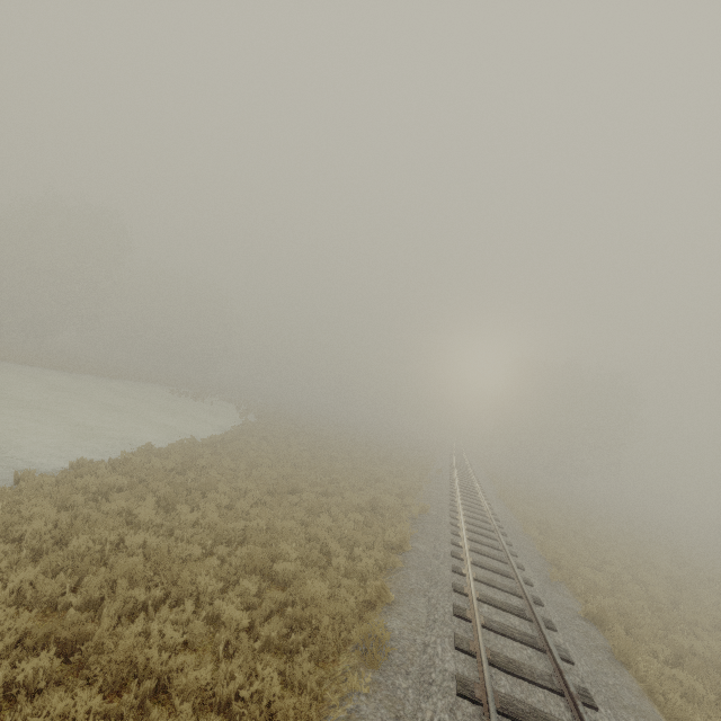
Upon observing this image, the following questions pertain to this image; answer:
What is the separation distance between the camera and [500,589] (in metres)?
10.1

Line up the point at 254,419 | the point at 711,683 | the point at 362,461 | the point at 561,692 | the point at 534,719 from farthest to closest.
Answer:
the point at 254,419
the point at 362,461
the point at 711,683
the point at 561,692
the point at 534,719

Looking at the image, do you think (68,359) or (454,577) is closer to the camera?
(454,577)

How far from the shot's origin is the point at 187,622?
6.50m

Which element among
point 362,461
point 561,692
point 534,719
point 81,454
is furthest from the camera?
point 362,461

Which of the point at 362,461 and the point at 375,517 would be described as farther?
the point at 362,461

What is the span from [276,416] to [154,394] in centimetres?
1202

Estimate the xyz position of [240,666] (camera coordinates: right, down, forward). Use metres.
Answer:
(-1.99, 5.07, 5.98)

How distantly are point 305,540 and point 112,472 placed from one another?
6710mm

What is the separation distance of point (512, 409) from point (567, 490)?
15.6m

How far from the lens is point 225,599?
7.11 metres

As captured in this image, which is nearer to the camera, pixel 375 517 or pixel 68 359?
pixel 375 517

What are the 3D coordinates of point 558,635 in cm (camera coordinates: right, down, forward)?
(467, 651, 852)

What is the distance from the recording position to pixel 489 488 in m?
29.0

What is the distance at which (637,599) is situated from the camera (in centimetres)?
1337

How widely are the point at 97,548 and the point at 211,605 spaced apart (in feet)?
9.21

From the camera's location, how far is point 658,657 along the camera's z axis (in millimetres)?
9891

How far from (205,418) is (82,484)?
20697 millimetres

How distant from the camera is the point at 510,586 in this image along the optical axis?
10484mm
